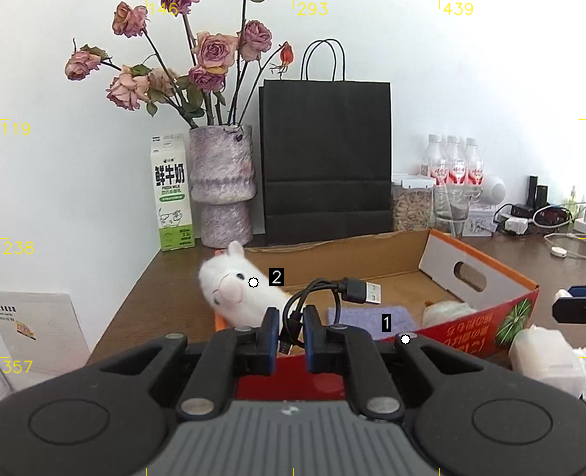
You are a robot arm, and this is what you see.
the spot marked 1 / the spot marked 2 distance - 16.8 cm
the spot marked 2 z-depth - 24.4 cm
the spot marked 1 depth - 8.9 cm
